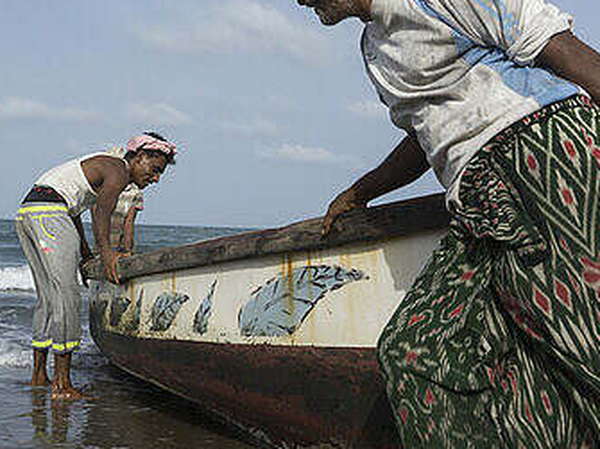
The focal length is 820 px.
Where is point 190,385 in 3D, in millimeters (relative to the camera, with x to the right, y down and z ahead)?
(-542, 798, 4052)

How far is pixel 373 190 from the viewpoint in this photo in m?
2.77

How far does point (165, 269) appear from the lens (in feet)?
13.8

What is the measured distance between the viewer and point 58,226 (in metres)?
5.08

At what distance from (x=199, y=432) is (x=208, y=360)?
26.2 inches

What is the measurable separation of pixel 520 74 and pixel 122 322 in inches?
133

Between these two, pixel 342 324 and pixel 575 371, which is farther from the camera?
pixel 342 324

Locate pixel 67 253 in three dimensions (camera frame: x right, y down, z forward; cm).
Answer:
(-149, 19, 512)

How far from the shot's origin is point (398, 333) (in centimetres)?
208

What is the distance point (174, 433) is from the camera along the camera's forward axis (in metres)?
4.17

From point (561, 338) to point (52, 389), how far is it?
146 inches

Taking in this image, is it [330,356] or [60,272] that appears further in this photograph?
[60,272]

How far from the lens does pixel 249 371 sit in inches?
136

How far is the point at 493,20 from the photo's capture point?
1930 millimetres

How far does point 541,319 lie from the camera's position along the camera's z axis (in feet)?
6.28

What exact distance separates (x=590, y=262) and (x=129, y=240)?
20.2ft

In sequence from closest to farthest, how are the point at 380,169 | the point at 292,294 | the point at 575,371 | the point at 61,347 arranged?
the point at 575,371, the point at 380,169, the point at 292,294, the point at 61,347

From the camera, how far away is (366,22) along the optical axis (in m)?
2.17

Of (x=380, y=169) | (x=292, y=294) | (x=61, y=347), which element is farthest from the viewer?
(x=61, y=347)

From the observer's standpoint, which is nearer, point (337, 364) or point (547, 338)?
point (547, 338)

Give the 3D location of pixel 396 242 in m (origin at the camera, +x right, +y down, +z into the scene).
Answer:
(0.30, 0.06, 2.77)

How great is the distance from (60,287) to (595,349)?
386 cm

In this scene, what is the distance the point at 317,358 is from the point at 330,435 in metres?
0.27
